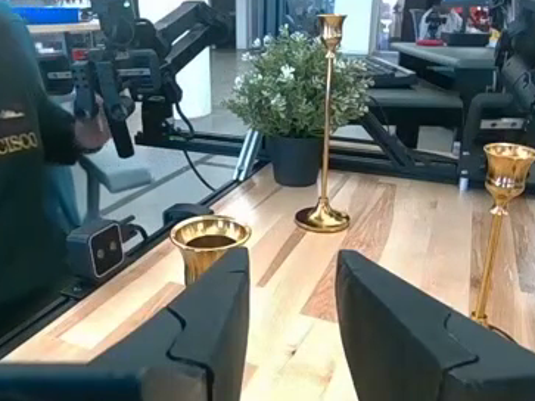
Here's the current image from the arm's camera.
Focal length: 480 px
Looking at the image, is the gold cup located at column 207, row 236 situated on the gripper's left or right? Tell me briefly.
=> Left, that's it.
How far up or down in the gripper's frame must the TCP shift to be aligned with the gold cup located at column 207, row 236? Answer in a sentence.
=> The up/down offset of the gold cup located at column 207, row 236 from the tool axis, in the gripper's own frame, is 3.6 cm down.
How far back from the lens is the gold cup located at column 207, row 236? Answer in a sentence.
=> The camera is 20.4 cm from the gold cup located at column 207, row 236.
